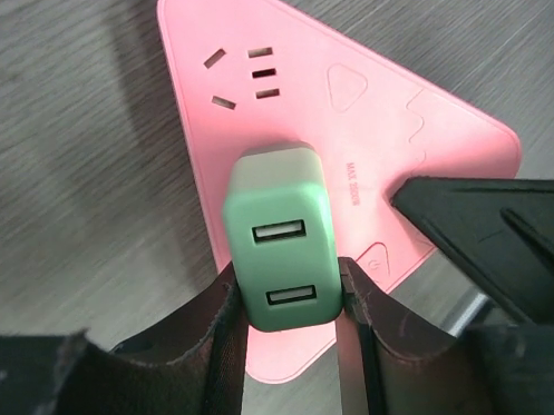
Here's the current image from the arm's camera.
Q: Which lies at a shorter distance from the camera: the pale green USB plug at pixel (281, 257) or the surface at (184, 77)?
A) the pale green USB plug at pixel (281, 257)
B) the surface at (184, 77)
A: A) the pale green USB plug at pixel (281, 257)
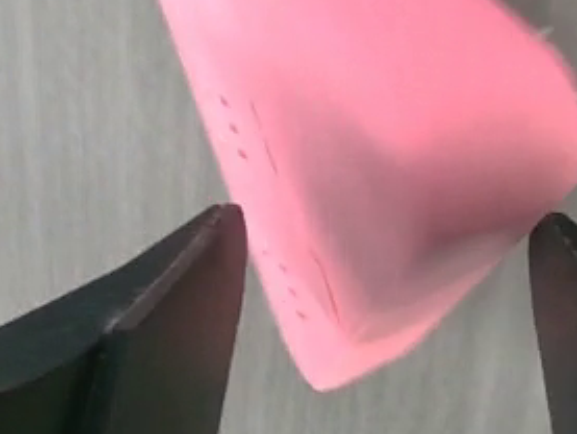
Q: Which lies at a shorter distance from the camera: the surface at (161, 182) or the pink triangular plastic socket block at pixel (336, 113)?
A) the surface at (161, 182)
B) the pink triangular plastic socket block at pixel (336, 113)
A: B) the pink triangular plastic socket block at pixel (336, 113)
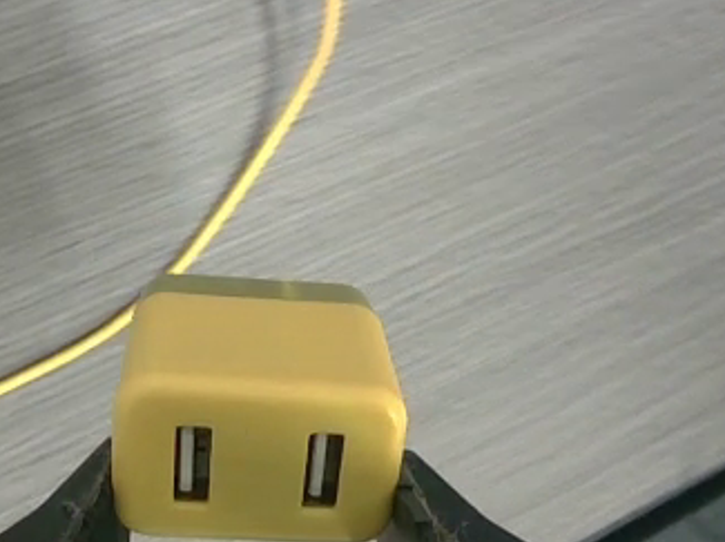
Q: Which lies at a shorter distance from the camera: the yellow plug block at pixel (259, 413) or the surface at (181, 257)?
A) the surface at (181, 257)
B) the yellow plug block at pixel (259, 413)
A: B) the yellow plug block at pixel (259, 413)
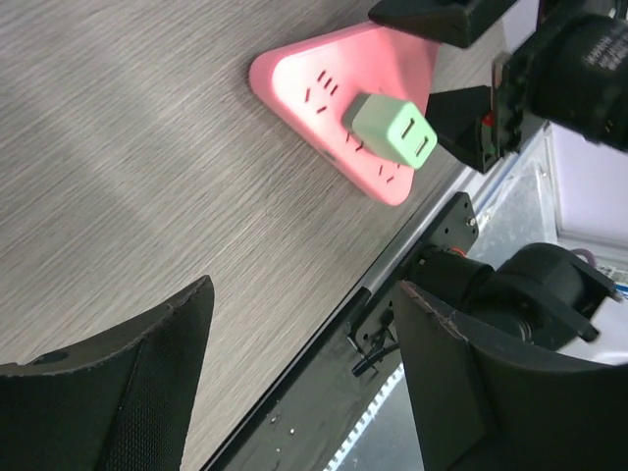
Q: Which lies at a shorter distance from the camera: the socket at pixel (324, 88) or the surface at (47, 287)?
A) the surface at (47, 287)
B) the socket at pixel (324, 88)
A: A) the surface at (47, 287)
